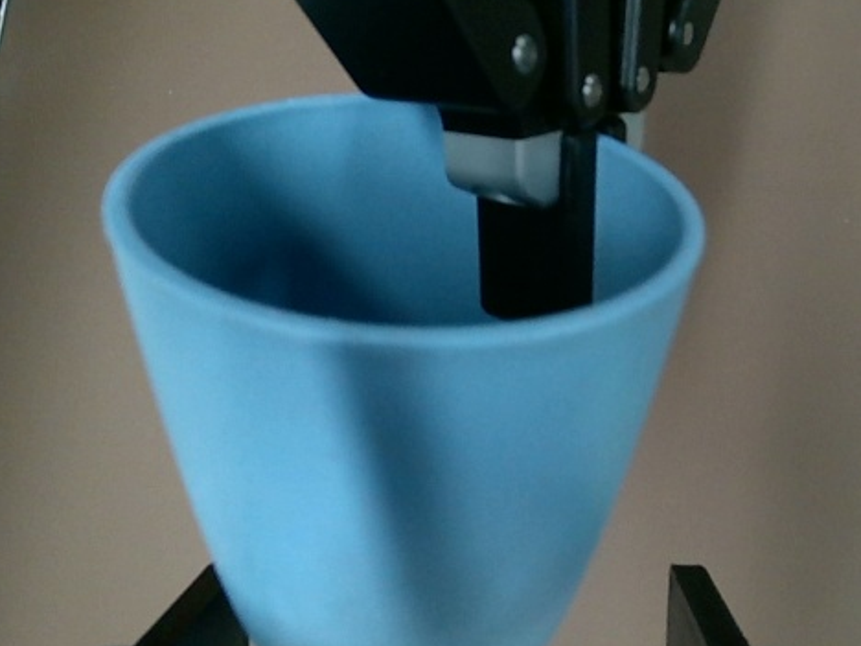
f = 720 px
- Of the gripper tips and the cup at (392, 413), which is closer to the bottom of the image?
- the gripper tips
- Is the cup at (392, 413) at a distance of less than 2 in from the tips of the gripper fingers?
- no
